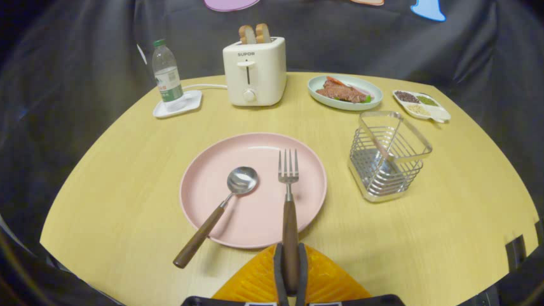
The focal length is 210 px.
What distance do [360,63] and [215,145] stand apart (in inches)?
26.40

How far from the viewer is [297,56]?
2.359ft

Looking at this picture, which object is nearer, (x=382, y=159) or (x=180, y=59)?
(x=382, y=159)

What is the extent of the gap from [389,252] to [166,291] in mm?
295

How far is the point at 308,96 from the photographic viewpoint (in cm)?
53.5

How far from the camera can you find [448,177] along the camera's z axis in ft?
0.924

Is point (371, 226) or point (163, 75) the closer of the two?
point (371, 226)

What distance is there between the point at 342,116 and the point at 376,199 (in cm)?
25.6

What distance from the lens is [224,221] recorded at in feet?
0.869

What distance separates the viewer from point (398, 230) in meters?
0.226

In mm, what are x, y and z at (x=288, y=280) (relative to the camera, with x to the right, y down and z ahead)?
(8, 86, 101)

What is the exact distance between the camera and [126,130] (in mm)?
486

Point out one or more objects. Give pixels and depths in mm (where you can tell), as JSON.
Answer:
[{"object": "pink plate", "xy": [212, 207]}, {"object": "wooden table", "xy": [454, 226], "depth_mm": 206}]

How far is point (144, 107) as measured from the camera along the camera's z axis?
1.964 ft

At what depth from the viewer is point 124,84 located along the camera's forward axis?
0.724 m

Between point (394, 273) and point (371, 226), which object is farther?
point (371, 226)

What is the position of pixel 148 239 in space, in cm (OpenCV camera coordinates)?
(-18.6, 14.0, 24.1)

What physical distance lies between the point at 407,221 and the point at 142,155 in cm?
51.2
